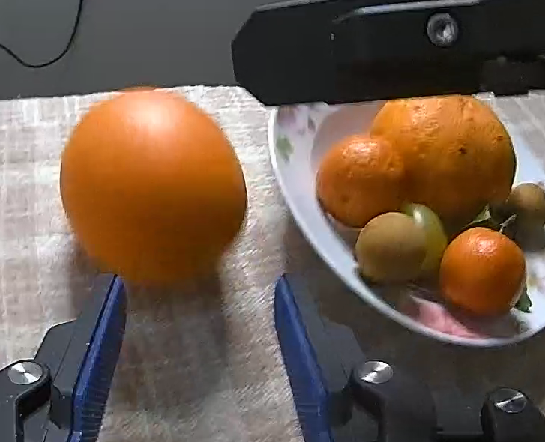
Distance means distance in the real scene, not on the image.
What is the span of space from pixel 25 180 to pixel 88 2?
0.355 m

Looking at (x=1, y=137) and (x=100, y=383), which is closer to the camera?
(x=100, y=383)

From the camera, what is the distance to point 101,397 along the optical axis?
0.268 ft

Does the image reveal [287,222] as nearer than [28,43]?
Yes

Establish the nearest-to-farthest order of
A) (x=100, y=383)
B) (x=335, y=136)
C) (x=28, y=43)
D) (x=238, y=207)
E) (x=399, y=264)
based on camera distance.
1. (x=100, y=383)
2. (x=238, y=207)
3. (x=399, y=264)
4. (x=335, y=136)
5. (x=28, y=43)

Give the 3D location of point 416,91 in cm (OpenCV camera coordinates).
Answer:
(2.1, -1.8, 6.3)

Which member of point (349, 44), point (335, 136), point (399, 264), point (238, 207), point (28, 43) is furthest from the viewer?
point (28, 43)

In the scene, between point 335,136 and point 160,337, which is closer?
point 160,337

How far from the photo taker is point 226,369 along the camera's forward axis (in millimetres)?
164

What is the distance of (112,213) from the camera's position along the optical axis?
126 millimetres

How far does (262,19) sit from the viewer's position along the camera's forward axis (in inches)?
2.68

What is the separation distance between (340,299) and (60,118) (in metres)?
0.162

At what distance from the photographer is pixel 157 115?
13.1 cm

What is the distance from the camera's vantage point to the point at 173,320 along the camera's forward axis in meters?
0.169

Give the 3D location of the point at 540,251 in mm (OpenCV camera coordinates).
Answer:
(144, 20, 218)

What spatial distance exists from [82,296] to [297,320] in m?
0.100

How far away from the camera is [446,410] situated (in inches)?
2.90

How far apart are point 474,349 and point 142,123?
0.177 meters

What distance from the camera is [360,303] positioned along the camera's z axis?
19.8 cm

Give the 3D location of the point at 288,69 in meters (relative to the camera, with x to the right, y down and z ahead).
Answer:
(0.003, -0.023, 0.069)

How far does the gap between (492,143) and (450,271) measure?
0.206 feet

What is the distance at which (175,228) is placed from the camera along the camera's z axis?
0.129 m

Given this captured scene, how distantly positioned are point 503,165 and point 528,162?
0.079 m
